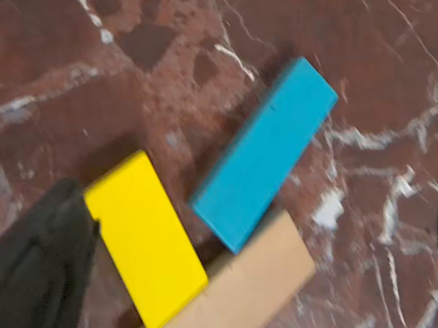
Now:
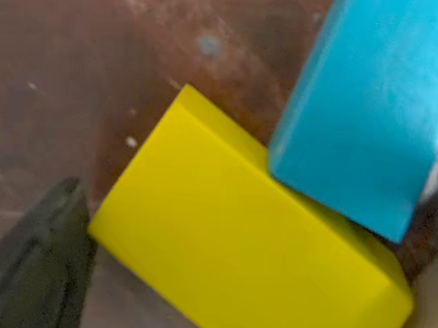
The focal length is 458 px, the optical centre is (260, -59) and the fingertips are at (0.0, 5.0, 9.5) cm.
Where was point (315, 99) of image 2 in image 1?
[216, 175]
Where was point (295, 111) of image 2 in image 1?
[207, 177]
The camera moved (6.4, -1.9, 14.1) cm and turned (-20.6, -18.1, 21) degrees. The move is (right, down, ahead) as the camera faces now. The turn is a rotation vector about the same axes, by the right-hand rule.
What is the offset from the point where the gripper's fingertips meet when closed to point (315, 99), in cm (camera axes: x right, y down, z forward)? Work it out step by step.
Match in image 1: (216, 175)
Lens distortion: small, but non-square pixels can throw off triangulation
Estimated depth ≈ 9.2 cm
Right of the camera ≈ 1.1 cm
Down from the camera ≈ 3.0 cm
From the fingertips = (right, down, depth) − fingertips = (1.1, 3.0, 9.2) − (0.0, 5.0, 9.5) = (1.1, -2.0, -0.3) cm
Is that point where the fingertips would close? no
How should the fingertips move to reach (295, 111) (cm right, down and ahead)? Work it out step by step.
Match in image 1: (207, 177)
Lens distortion: small, but non-square pixels can throw off triangulation
Estimated depth ≈ 9.3 cm
Right of the camera ≈ 0.7 cm
Down from the camera ≈ 3.2 cm
From the fingertips = (right, down, depth) − fingertips = (0.7, 3.2, 9.3) − (0.0, 5.0, 9.5) = (0.7, -1.8, -0.2) cm
Is that point where the fingertips would close? maybe
